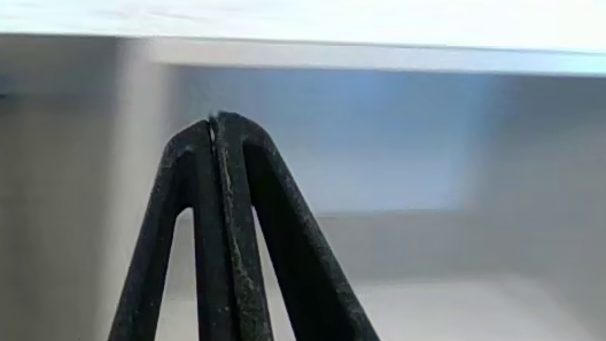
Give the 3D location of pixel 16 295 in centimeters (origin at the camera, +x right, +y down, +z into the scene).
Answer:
(-58.7, 25.8, 145.2)

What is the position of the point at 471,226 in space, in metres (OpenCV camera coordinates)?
(0.225, 0.076, 1.078)

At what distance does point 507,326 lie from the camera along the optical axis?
2.915 feet

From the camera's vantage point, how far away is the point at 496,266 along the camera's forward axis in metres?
0.998

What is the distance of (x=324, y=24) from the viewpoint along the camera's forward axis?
1.716 feet

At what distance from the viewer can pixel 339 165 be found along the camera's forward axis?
3.406 feet

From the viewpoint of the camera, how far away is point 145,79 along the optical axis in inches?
19.17

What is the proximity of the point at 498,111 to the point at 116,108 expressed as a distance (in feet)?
2.237

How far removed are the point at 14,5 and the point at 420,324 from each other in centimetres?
59.2

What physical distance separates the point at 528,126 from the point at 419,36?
1.651 ft

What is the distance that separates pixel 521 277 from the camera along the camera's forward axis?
989 mm

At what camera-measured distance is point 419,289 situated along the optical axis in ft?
3.000

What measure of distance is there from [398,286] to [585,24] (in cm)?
40.4

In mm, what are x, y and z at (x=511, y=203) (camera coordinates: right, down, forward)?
(269, 43, 1046)

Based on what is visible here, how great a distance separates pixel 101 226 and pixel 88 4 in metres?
0.196

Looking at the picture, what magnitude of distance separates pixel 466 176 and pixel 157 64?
71.4 centimetres

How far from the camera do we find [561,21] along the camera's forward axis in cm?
59.7

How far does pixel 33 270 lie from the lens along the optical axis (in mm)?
1531
